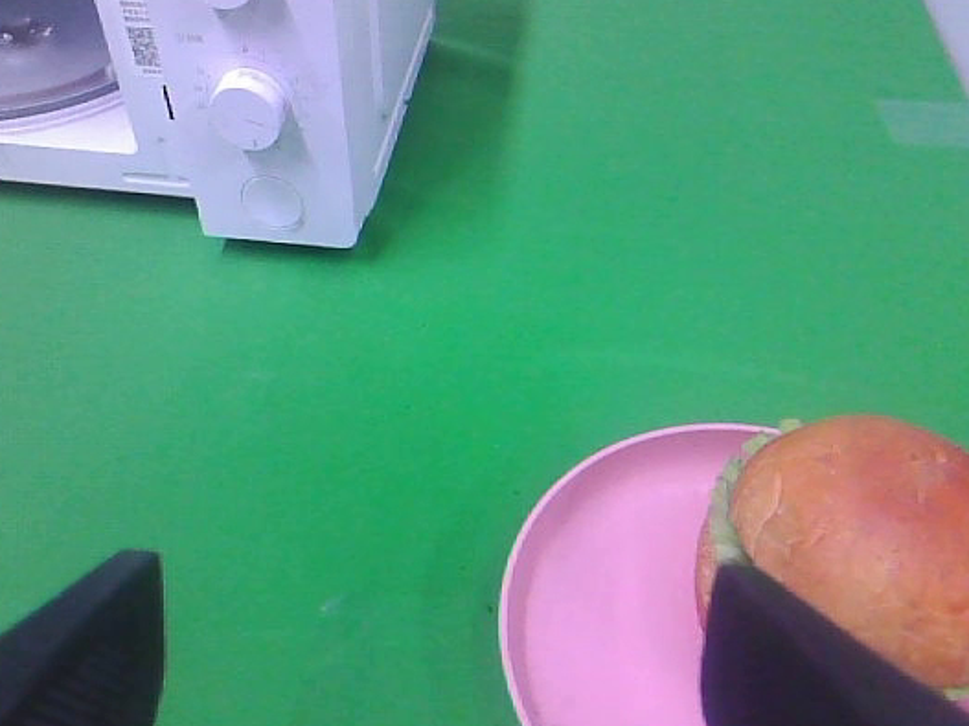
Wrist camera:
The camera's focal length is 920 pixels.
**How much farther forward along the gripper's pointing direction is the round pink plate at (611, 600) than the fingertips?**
About 22.6 cm, forward only.

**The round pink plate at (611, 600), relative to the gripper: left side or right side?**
For the round pink plate at (611, 600), it's right.

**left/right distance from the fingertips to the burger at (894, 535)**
Around 14.4 cm to the right.

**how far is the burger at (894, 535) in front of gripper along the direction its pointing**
It's 15.0 cm.

